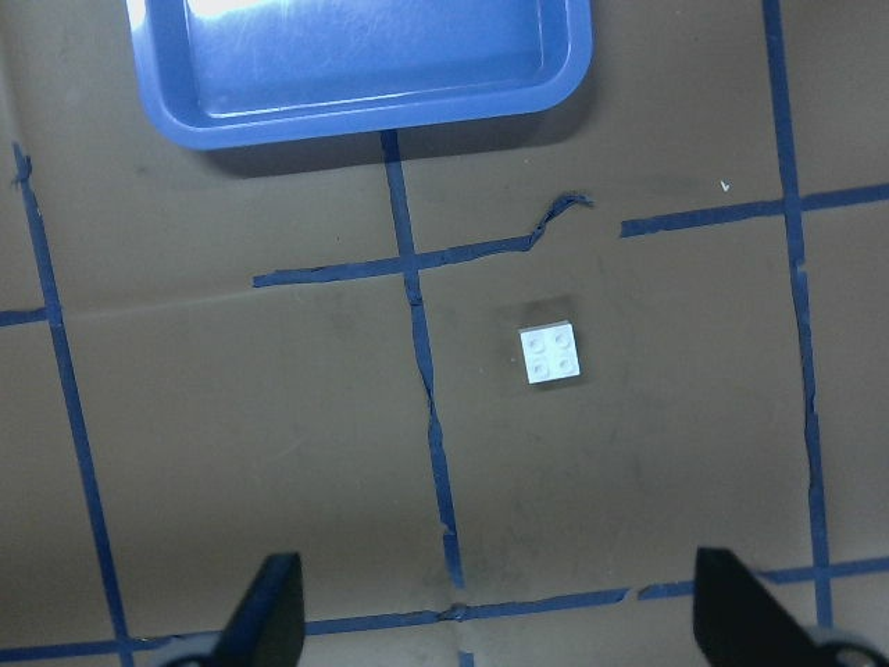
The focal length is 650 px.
How far would the fingers have to move in a straight line to touch the blue tray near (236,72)? In millimeters, please.
About 360 mm from the blue tray.
